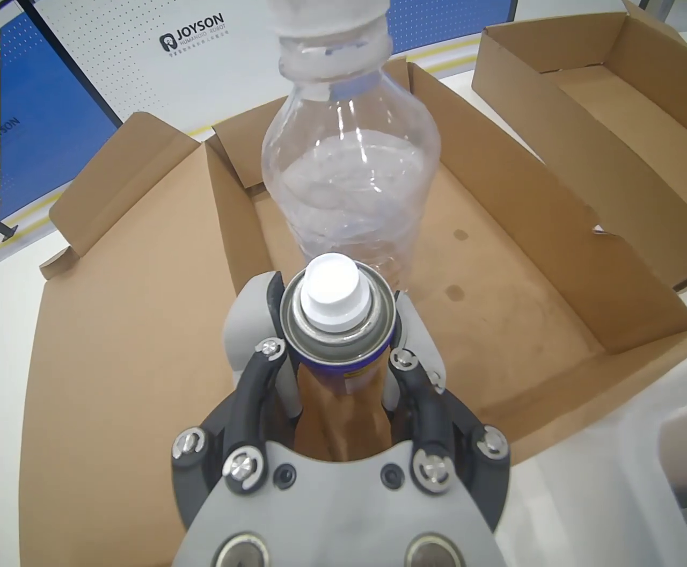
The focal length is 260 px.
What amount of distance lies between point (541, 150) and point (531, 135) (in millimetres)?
21

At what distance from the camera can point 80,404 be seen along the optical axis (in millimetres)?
201

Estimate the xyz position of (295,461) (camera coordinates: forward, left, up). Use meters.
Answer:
(0.062, 0.011, -0.041)

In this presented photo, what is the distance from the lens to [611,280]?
15.3 cm

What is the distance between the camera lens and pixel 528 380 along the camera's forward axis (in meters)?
0.169

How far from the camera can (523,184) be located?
0.634ft

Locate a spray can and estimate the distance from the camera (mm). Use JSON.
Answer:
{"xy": [334, 322], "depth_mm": 94}

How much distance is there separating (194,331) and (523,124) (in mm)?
364

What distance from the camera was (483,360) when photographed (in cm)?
17.9

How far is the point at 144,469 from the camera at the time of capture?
6.06 inches

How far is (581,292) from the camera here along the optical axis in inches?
6.83

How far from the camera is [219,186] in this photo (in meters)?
0.226

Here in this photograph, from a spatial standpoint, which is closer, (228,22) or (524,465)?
(524,465)

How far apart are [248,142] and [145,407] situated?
0.807 feet

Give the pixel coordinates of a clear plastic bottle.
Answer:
[348, 177]

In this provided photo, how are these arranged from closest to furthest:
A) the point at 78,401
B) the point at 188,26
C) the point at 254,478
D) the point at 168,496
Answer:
the point at 254,478 → the point at 168,496 → the point at 78,401 → the point at 188,26

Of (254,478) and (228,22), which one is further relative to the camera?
(228,22)

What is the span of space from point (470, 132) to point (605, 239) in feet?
0.448

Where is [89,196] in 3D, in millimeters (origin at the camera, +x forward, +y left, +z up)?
(232, 240, 95)
